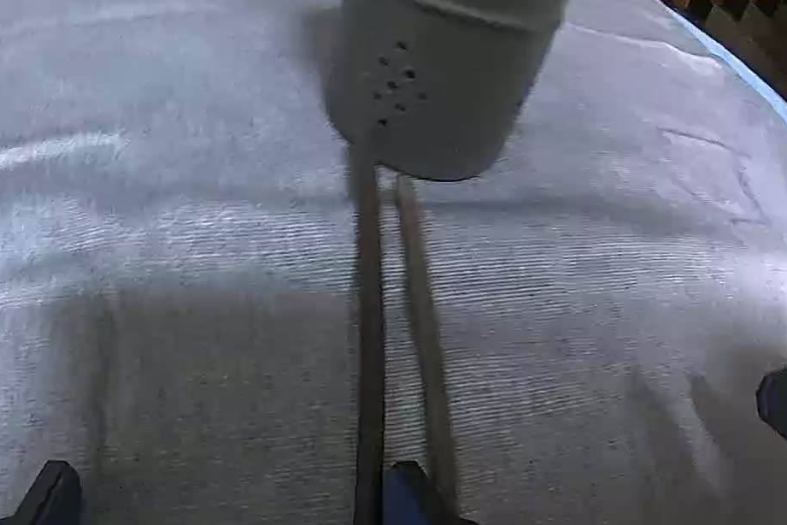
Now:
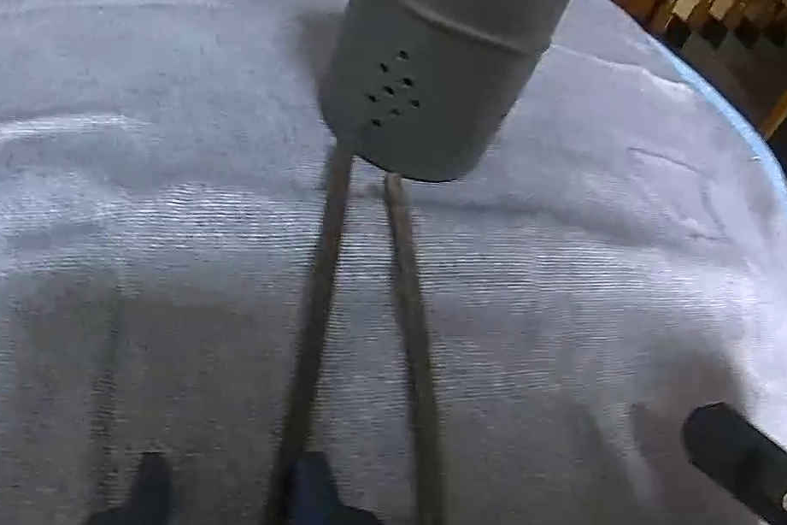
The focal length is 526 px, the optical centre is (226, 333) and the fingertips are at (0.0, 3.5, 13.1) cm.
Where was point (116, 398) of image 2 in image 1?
[109, 433]
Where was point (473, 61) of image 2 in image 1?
[479, 45]
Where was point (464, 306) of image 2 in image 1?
[486, 317]
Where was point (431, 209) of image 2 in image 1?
[446, 211]
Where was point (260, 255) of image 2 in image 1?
[260, 274]
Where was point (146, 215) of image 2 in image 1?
[137, 239]
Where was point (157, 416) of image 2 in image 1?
[153, 449]
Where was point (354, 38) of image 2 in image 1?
[351, 32]
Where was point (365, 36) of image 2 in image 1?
[361, 28]
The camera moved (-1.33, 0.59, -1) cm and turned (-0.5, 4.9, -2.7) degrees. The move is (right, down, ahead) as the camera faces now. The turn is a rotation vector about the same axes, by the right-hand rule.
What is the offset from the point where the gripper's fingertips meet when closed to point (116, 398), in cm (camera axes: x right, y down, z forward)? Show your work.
In image 1: (109, 433)
Lens distortion: small
Without the rotation = (109, 433) rotated by (0.5, -4.9, 2.7) degrees = (56, 424)
Parallax in x = 56 − 116 = -60 px
Pixels from centre = 56 − 226 = -170 px
Depth = (focal length × move right − pixels from centre × move ahead) ÷ parallax = (526 × (-1.33) − (-170) × (-1)) ÷ (-60) = (-699.58 − 170) ÷ (-60) = -869.58 ÷ (-60) = 14.5 cm
Right of the camera = (x − centre x) × depth ÷ focal length = (116 − 226) × 14.5 ÷ 526 = -3.0 cm
Down from the camera = (y − centre y) × depth ÷ focal length = (398 − 333) × 14.5 ÷ 526 = 1.8 cm
From the fingertips = (right, down, depth) − fingertips = (-3.0, 1.8, 14.5) − (0.0, 3.5, 13.1) = (-3.0, -1.7, 1.4) cm
Between the fingers? no
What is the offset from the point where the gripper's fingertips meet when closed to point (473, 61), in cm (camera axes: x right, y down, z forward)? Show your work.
In image 1: (479, 45)
Lens distortion: large, but it mostly cancels out here
Without the rotation = (479, 45) rotated by (0.5, -4.9, 2.7) degrees = (439, 61)
Parallax in x = 439 − 473 = -34 px
Pixels from centre = 439 − 226 = 213 px
Depth = (focal length × move right − pixels from centre × move ahead) ÷ parallax = (526 × (-1.33) − 213 × (-1)) ÷ (-34) = (-699.58 − (-213)) ÷ (-34) = -486.58 ÷ (-34) = 14.3 cm
Right of the camera ≈ 8.2 cm
Down from the camera ≈ -9.0 cm
From the fingertips = (right, down, depth) − fingertips = (8.2, -9.0, 14.3) − (0.0, 3.5, 13.1) = (8.2, -12.5, 1.2) cm
Between the fingers? no
